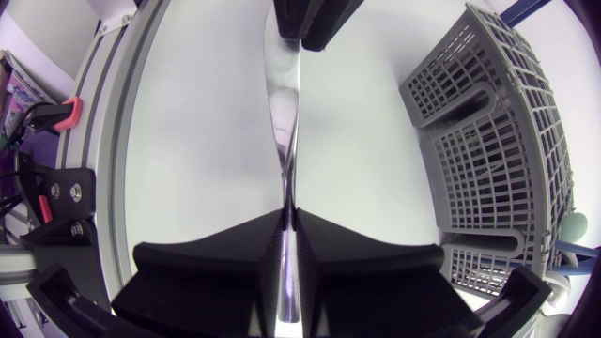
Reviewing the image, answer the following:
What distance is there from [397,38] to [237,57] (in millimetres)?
191

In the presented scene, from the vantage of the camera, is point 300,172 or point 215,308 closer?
point 215,308

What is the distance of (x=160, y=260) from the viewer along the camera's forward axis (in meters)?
0.035

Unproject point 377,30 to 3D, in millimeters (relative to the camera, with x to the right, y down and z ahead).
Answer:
(102, -153, 208)

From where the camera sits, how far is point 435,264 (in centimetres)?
3.6

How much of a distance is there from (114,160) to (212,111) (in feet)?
0.328

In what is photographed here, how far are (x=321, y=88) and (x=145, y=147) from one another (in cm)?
16.7

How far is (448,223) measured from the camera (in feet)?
0.478

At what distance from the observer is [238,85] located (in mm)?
176

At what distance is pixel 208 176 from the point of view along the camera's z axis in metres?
0.157

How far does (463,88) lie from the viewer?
4.34 inches

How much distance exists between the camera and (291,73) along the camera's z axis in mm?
101

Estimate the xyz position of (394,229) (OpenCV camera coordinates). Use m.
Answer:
(0.087, 0.060, 0.158)

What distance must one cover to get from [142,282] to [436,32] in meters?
0.385

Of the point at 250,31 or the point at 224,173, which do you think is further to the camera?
the point at 250,31

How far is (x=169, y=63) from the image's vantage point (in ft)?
0.583

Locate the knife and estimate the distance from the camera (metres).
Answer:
(285, 122), 0.108 metres

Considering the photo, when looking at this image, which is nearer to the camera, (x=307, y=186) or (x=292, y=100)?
(x=292, y=100)
